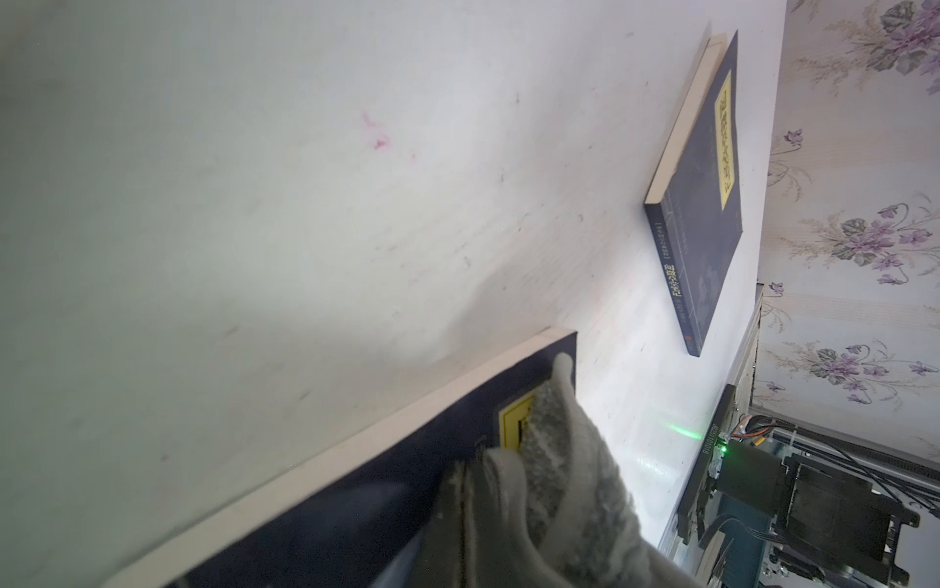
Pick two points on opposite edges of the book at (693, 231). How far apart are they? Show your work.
Real size ≈ 19.0 cm
Endpoints: (690, 86), (696, 356)
Size in pixels = √((696 - 690)² + (356 - 86)²) = 270 px
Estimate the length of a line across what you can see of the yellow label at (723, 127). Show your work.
Real size ≈ 8.4 cm
Endpoints: (722, 85), (726, 201)
Size in pixels = √((726 - 722)² + (201 - 85)²) = 116 px
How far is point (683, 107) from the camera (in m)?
0.187
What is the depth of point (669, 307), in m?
0.237
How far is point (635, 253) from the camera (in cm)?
18.0
